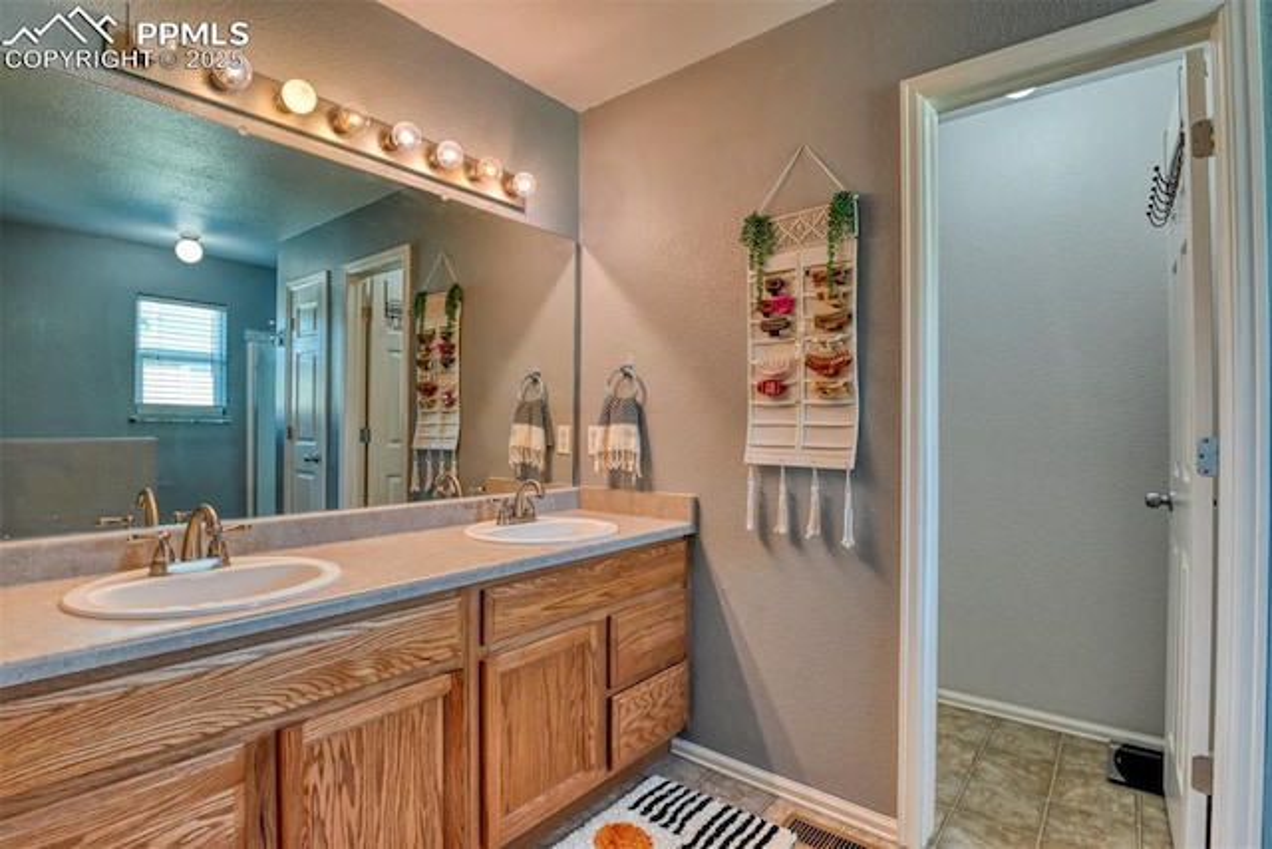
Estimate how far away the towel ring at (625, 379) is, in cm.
235.5
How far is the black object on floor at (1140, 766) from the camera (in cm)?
210.4
